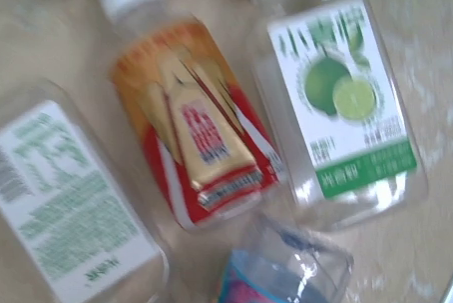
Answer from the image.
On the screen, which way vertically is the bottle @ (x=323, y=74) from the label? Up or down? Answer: Up
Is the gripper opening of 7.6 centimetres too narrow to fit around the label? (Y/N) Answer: N
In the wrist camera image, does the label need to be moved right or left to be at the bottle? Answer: Right
